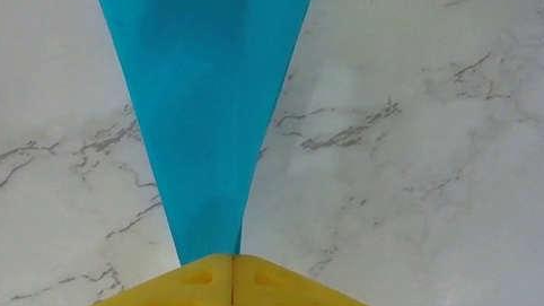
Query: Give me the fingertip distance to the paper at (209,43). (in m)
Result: My estimate: 0.062 meters.
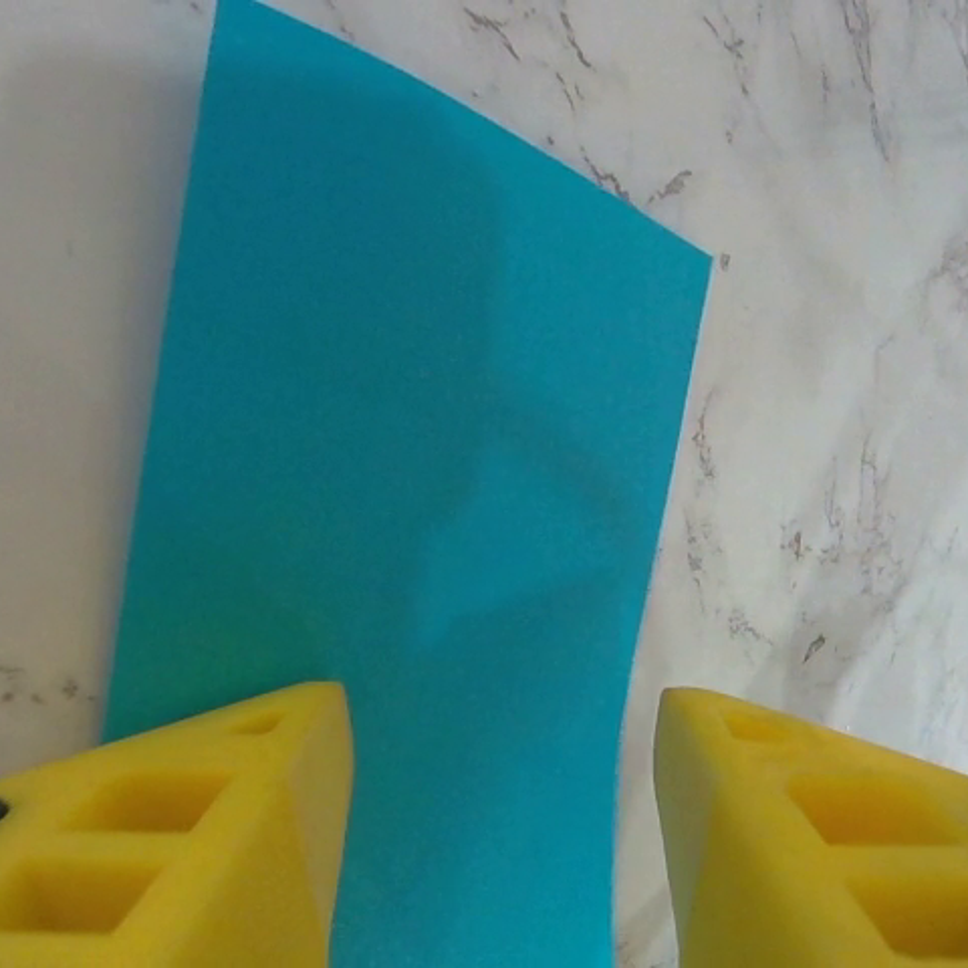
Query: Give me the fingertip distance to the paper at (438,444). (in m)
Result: My estimate: 0.036 meters.
